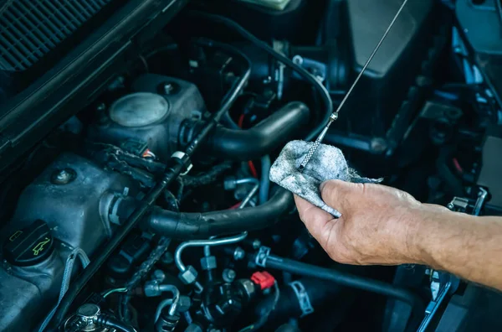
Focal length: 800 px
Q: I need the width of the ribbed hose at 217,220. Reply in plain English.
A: To fit around the ribbed hose at 217,220, the fingers should spread 1.3 inches.
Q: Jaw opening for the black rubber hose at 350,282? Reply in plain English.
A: A grasp on the black rubber hose at 350,282 requires a jaw opening of about 0.7 inches.
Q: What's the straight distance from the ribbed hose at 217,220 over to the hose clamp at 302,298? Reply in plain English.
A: The real-world distance between the ribbed hose at 217,220 and the hose clamp at 302,298 is approximately 7.6 inches.
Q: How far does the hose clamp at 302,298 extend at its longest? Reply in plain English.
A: Measured along its longest side, the hose clamp at 302,298 is about 2.1 inches.
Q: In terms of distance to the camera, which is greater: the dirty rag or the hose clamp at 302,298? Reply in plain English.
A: Comparing how far the dirty rag and the hose clamp at 302,298 are from the camera, the farther is the hose clamp.
